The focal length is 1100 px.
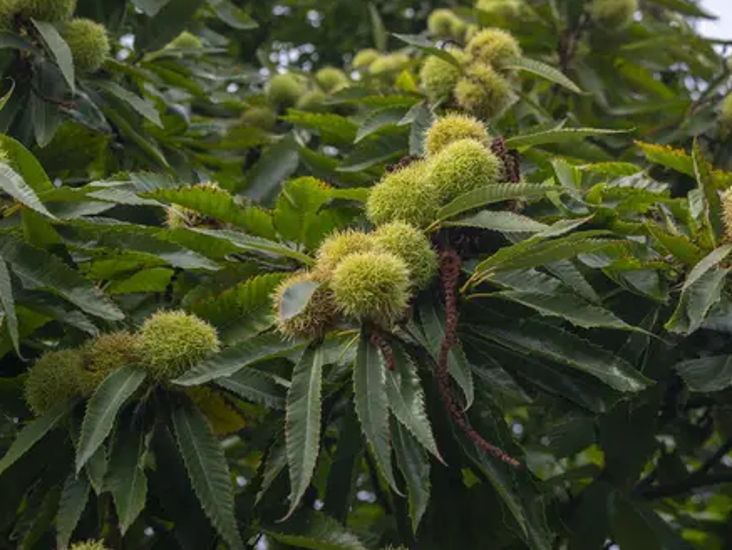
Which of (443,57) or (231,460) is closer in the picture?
(443,57)

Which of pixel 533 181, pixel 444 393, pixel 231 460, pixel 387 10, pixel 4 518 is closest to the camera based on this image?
pixel 444 393

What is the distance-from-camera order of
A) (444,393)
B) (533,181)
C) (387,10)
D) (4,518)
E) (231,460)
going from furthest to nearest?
1. (387,10)
2. (231,460)
3. (533,181)
4. (4,518)
5. (444,393)

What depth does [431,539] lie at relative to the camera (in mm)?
2152

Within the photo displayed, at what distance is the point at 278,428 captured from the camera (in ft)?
6.54

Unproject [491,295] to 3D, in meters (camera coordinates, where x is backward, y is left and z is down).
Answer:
(-1.86, -0.21, 0.04)

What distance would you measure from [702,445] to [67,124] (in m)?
1.97

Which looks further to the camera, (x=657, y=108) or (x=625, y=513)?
(x=657, y=108)

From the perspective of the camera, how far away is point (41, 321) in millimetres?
2141

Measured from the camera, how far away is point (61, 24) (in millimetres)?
2456

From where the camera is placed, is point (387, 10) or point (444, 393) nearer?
point (444, 393)

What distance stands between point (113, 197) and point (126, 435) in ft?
1.35

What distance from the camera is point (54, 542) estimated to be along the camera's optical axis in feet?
7.04

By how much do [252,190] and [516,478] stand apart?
1186mm

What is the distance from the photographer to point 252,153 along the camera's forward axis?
340 cm

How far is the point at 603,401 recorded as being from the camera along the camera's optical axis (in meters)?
1.97

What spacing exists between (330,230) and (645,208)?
0.63 metres

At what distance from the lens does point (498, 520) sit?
86.0 inches

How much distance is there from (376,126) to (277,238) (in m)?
0.54

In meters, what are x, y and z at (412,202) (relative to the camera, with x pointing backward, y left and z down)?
(-1.85, -0.08, -0.12)

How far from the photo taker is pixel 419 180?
1.88 metres

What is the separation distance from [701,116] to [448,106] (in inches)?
37.4

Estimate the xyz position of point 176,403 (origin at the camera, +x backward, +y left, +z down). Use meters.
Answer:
(-1.87, 0.32, 0.22)
